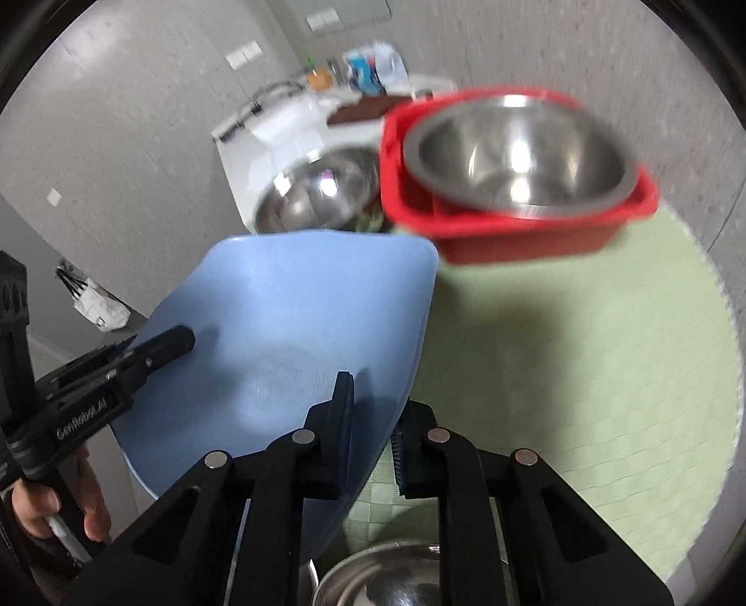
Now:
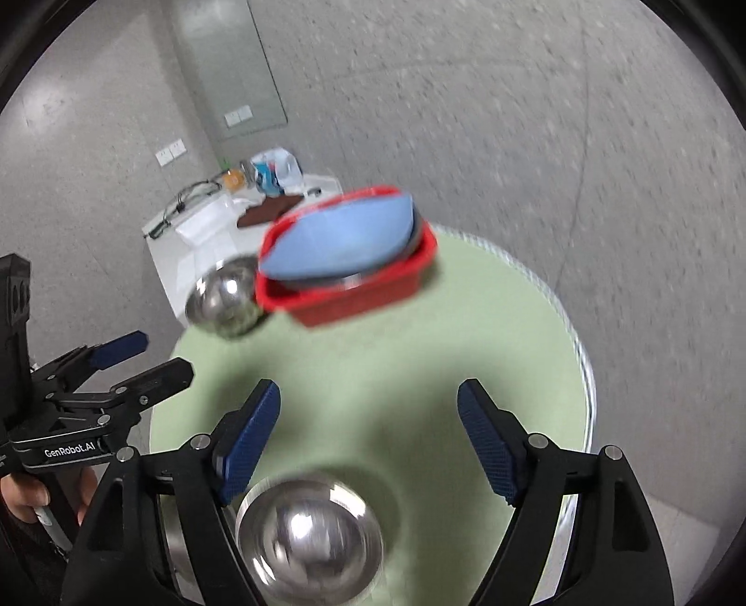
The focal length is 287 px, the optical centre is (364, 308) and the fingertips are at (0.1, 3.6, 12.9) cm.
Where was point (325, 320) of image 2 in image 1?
[479, 259]
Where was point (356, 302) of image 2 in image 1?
[532, 244]
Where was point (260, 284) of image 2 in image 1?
[390, 184]
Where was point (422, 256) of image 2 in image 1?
[641, 204]
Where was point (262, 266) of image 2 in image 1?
[391, 161]
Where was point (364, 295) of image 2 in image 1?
[546, 236]
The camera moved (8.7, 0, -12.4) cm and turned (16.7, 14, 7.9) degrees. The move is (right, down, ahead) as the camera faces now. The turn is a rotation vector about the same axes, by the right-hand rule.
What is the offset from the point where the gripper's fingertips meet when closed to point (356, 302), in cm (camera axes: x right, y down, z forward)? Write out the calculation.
Match in image 1: (532, 244)
Lens distortion: too large to triangulate
Estimated depth ~ 34.2 cm
Right of the camera = (x - centre x) * depth / focal length = (356 - 364) * 34.2 / 287 = -1.0 cm
Down from the camera = (y - centre y) * depth / focal length = (302 - 308) * 34.2 / 287 = -0.7 cm
Offset = (right, down, depth) - fingertips = (-1.0, -0.7, 34.2) - (0.1, 3.6, 12.9) = (-1.1, -4.3, 21.3) cm
Would closing now pinch that exact spot? no
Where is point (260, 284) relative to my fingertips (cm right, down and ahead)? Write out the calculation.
Match in image 1: (390, 184)
Lens distortion: too large to triangulate
Estimated depth ~ 33.5 cm
Right of the camera ~ -12.7 cm
Down from the camera ~ -3.0 cm
Offset = (right, down, depth) - fingertips = (-12.7, -3.0, 33.5) - (0.1, 3.6, 12.9) = (-12.8, -6.6, 20.6) cm
Would closing now pinch that exact spot? no
